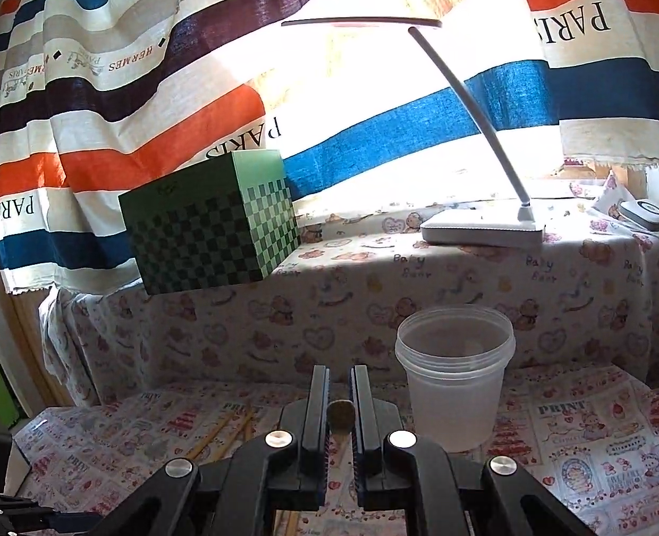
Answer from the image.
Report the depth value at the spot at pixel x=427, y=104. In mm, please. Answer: 350 mm
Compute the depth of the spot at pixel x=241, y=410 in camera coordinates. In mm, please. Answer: 347 mm
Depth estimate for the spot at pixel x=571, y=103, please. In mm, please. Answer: 264 mm
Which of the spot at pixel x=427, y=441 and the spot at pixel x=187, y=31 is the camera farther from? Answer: The spot at pixel x=187, y=31
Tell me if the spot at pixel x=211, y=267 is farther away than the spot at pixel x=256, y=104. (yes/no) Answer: No
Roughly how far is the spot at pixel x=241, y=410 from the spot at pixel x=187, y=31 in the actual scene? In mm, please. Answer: 475 mm
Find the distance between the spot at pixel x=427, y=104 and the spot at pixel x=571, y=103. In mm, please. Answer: 181 mm
